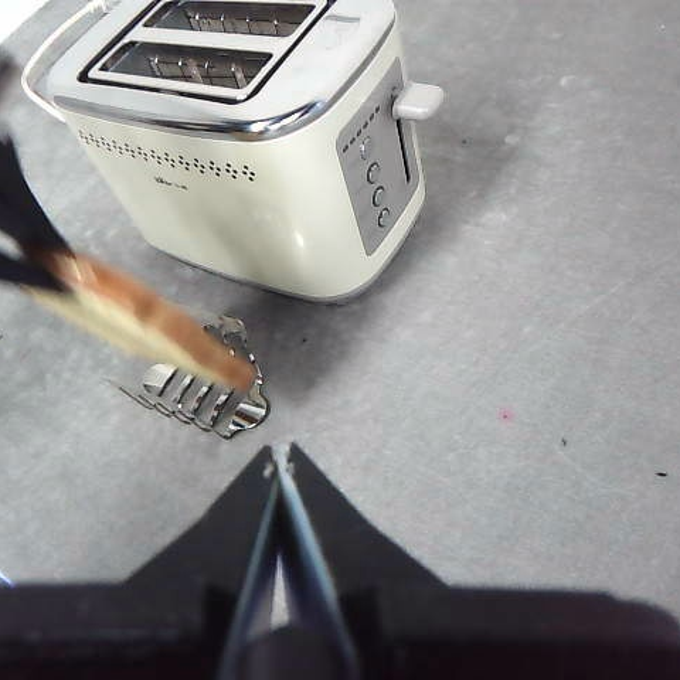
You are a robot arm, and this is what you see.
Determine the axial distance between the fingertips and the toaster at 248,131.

Depth-wise, along the approach, the toaster at 248,131 lies in front of the fingers by 0.281 metres.

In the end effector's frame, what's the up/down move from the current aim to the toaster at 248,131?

In the tool frame, the up-or-down offset from the tool line to the toaster at 248,131 is 0.050 metres up.

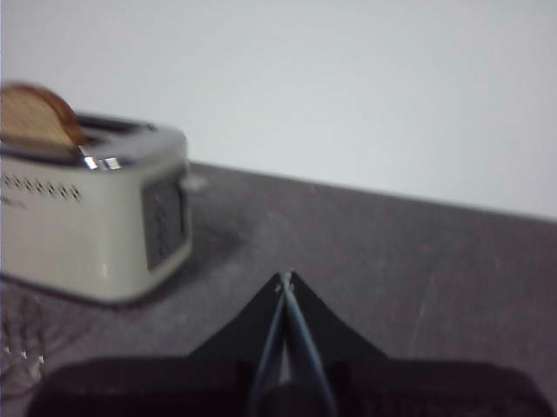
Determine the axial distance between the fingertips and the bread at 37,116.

Depth-wise, along the approach, the bread at 37,116 lies in front of the fingers by 0.288 metres.

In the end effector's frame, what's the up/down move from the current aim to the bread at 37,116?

In the tool frame, the up-or-down offset from the tool line to the bread at 37,116 is 0.015 metres up.

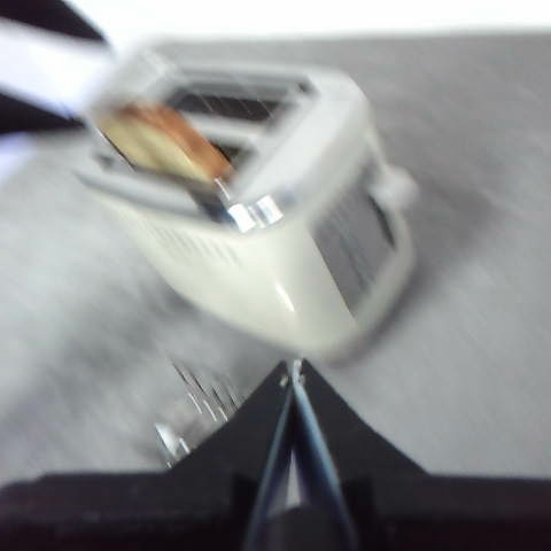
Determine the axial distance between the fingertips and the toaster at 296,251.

Depth-wise, along the approach, the toaster at 296,251 lies in front of the fingers by 0.214 metres.

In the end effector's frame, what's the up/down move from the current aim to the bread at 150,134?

In the tool frame, the up-or-down offset from the tool line to the bread at 150,134 is 0.033 metres up.

